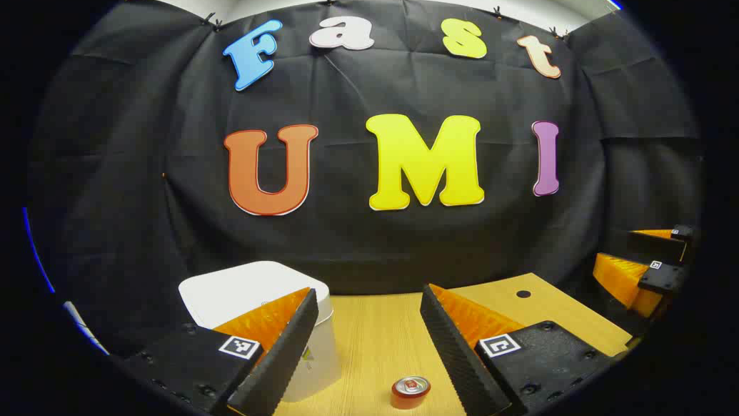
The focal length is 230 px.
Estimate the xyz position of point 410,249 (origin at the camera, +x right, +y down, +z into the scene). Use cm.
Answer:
(11.9, 13.8, 64.2)

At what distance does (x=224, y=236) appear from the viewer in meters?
0.622

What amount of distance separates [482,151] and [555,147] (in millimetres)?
303

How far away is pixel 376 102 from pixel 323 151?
0.712 ft

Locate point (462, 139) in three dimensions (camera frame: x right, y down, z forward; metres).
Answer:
(0.265, -0.220, 0.585)

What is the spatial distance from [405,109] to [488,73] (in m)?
0.369

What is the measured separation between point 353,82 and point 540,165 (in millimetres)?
656

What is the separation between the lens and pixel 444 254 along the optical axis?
0.654 meters

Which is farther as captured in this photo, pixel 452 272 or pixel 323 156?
pixel 452 272

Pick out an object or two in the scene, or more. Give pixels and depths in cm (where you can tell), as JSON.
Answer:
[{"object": "wooden desktop", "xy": [375, 340], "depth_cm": 48.2}, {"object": "red pop can", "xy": [410, 391]}, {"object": "white desktop garbage bin", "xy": [247, 290]}]

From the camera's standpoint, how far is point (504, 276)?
68.9 cm

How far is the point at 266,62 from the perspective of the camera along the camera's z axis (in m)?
0.566

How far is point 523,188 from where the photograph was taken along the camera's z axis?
59.9 cm

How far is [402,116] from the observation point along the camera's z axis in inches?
22.90

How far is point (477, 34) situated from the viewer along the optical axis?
0.551 metres

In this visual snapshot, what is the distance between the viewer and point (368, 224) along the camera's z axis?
623 mm

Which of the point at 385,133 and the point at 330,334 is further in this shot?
the point at 385,133
